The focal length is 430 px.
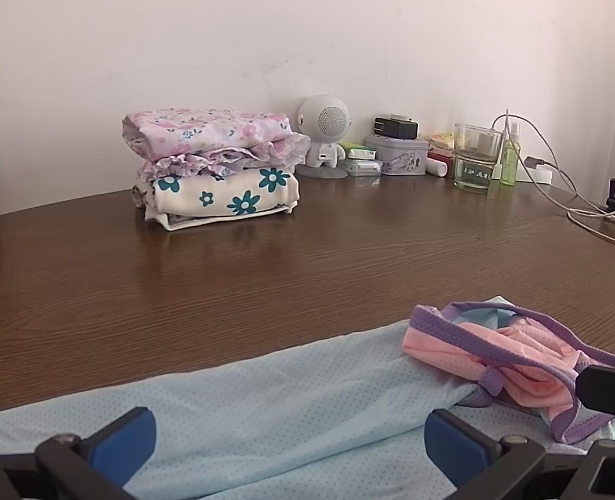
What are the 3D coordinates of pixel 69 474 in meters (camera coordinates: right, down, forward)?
(-0.047, 0.043, 0.067)

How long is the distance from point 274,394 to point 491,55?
3.154 feet

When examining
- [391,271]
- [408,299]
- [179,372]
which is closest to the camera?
[179,372]

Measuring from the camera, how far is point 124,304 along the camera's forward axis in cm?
28.5

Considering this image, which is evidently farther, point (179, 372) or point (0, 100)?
point (0, 100)

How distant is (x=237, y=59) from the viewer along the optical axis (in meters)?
0.618

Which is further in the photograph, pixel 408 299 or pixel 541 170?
pixel 541 170

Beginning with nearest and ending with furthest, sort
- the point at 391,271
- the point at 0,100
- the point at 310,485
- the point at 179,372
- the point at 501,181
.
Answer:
the point at 310,485 < the point at 179,372 < the point at 391,271 < the point at 0,100 < the point at 501,181

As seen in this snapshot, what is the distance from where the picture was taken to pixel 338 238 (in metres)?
0.428

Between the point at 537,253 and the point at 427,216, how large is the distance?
0.146 meters

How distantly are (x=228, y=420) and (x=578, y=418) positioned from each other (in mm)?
177

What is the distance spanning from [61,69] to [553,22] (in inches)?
46.07

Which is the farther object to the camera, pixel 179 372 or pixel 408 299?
pixel 408 299

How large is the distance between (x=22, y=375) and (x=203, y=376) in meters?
0.115

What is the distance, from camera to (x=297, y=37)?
25.62 inches

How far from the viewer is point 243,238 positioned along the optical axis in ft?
1.348

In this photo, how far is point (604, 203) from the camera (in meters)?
1.362

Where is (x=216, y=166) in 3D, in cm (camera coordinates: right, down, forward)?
(-9.3, -8.7, 43.4)

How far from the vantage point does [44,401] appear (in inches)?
6.85

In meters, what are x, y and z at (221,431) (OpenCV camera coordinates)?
(-0.038, 0.078, 0.173)

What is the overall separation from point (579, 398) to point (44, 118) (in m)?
0.643

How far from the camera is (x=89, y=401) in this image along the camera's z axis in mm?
178

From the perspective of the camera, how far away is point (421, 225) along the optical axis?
0.485 meters
